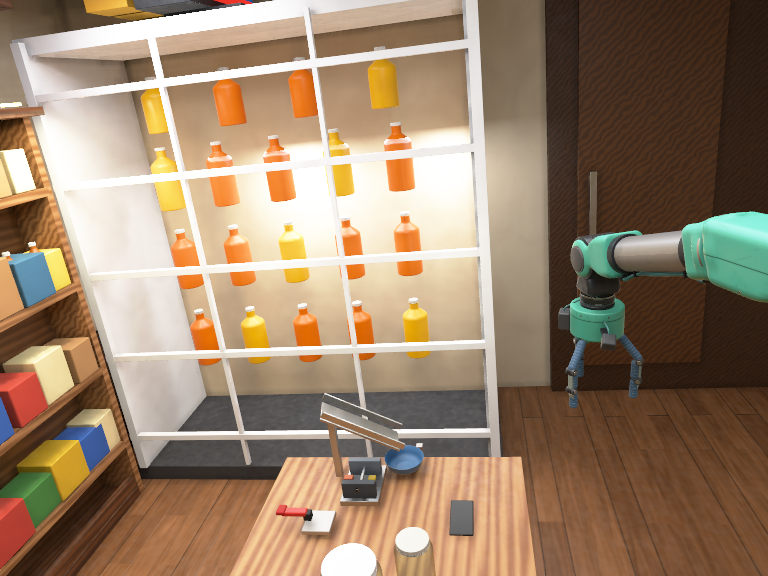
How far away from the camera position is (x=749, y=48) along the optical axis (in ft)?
10.224

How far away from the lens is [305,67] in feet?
8.378

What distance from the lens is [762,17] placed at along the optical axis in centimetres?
305.8

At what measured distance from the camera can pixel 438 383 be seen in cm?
399.2

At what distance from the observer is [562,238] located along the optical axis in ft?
11.907

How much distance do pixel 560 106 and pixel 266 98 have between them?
5.840 feet

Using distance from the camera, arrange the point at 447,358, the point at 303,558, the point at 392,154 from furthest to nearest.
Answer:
1. the point at 447,358
2. the point at 392,154
3. the point at 303,558

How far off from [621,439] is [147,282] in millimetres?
3128

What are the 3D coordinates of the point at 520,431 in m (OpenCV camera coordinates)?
(0.875, 0.920, 3.617)

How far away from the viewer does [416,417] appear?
3722 mm

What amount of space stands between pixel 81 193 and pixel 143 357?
3.175 ft

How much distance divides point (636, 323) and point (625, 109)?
4.500ft

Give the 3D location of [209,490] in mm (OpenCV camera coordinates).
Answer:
(-1054, 1224, 3409)

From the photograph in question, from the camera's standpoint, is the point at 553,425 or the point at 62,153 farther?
the point at 553,425

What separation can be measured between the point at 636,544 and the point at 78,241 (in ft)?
10.555

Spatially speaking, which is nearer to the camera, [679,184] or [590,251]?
[590,251]

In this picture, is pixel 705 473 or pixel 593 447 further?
pixel 593 447

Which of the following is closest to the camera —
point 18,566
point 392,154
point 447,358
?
point 392,154

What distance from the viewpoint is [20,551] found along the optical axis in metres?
2.562

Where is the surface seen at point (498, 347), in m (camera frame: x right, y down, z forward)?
(0.821, 0.427, 4.047)

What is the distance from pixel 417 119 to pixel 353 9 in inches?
38.76

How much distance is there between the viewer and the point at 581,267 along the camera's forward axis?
1.042 meters

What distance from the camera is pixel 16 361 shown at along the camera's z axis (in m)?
2.750
